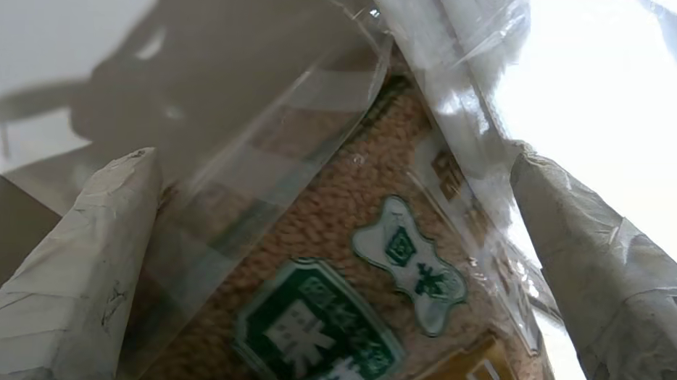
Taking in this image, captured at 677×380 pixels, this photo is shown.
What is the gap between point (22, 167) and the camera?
0.175m

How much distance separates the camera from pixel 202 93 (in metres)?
0.172

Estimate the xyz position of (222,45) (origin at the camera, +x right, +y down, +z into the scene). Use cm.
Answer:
(-4.1, -5.2, 16.6)

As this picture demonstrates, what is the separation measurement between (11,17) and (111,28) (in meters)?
0.031

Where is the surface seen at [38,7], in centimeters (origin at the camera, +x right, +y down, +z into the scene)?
(-9.6, -5.9, 14.3)

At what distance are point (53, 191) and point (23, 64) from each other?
0.054 metres

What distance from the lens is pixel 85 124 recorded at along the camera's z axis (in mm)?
170

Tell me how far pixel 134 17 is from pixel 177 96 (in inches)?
1.21

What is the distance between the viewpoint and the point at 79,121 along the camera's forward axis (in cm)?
16.9

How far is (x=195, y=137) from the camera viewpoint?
17.8 centimetres

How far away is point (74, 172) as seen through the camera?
180mm

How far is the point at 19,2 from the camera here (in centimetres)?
14.2

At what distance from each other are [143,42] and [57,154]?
0.058 meters

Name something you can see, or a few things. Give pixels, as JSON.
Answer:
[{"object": "slipper pack", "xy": [617, 114]}, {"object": "brown-green snack bag", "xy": [327, 310]}]

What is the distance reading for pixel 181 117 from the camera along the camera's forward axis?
0.572 ft
